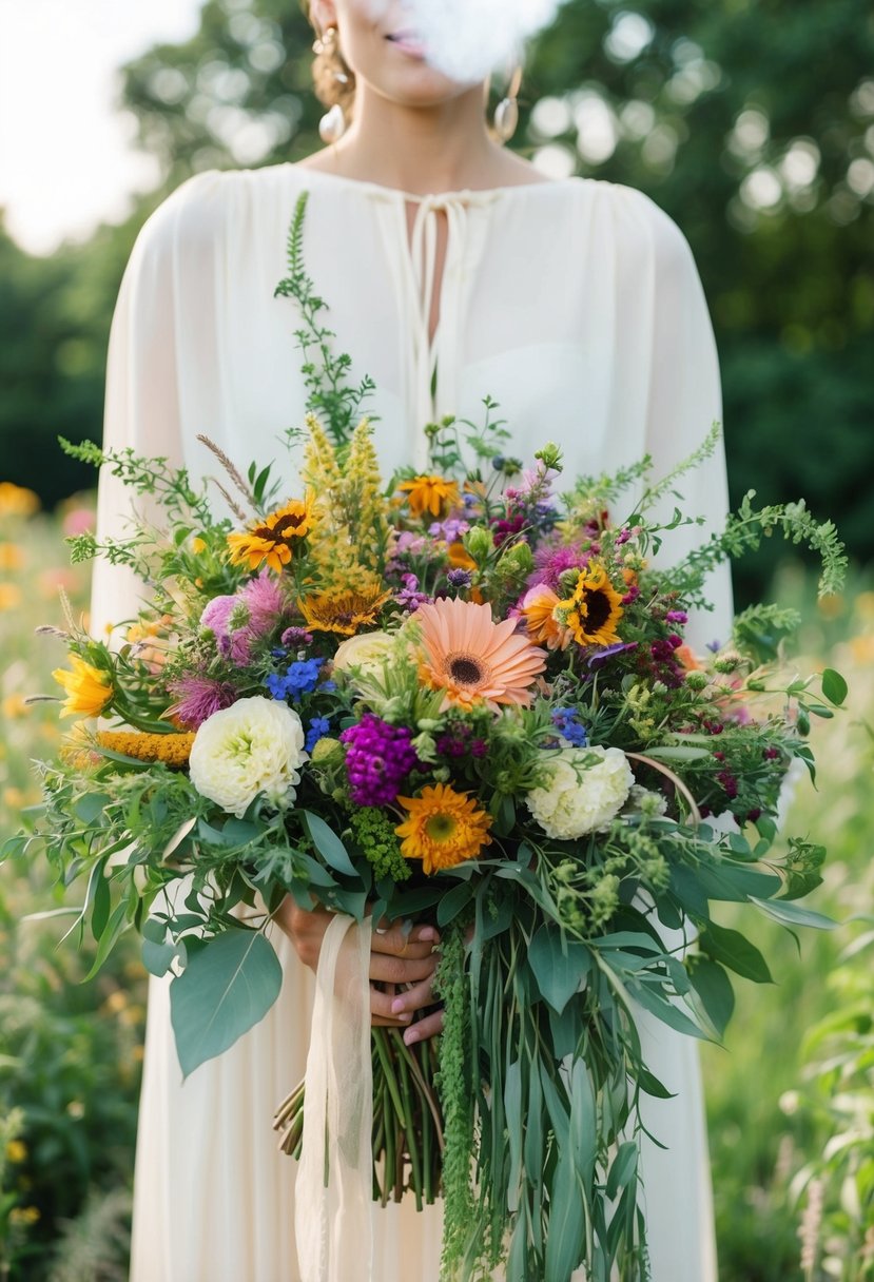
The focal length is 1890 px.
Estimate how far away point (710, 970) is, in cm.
147.2
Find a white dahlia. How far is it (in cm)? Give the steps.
Position in the image: (249, 754)
Opposite edges: (199, 791), (298, 717)
Span in pixels = √((298 - 199)² + (791 - 717)²) = 124 px
Real span ≈ 8.3 cm
Depth = focal length × real span / span in pixels = 1890 × 8.3 / 124 = 126.5 cm
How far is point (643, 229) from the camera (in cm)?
167.1
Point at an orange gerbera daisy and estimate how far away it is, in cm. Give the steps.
Position in the image: (476, 654)
Opposite edges: (415, 617), (529, 692)
Span in pixels = √((529 - 415)² + (692 - 617)²) = 136 px
Real span ≈ 9.2 cm
Depth = focal length × real span / span in pixels = 1890 × 9.2 / 136 = 127.9 cm
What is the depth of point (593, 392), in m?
1.640
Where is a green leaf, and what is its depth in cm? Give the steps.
Position in the image: (221, 995)
Opposite edges: (179, 1063), (261, 935)
Span in pixels = √((261 - 179)² + (1063 - 935)²) = 152 px
Real span ≈ 10.3 cm
Depth = focal length × real span / span in pixels = 1890 × 10.3 / 152 = 128.1 cm
